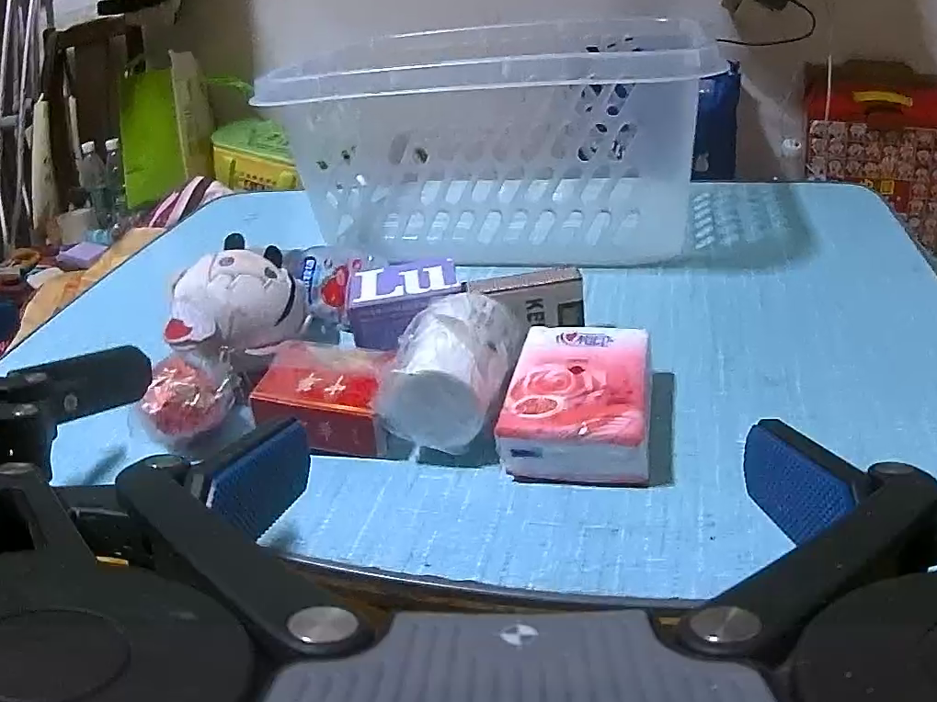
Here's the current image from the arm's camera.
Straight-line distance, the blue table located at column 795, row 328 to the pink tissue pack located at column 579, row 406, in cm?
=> It comes to 14.5 centimeters.
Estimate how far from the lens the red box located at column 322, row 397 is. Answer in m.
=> It's about 0.266 meters away.
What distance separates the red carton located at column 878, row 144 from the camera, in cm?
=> Its depth is about 101.5 centimeters.
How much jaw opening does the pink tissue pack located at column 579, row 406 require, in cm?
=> I'd put it at 5.5 centimeters.
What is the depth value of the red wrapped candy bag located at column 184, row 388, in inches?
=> Close to 10.6 inches.
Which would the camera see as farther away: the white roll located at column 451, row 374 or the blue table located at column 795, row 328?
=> The blue table sits farther back.
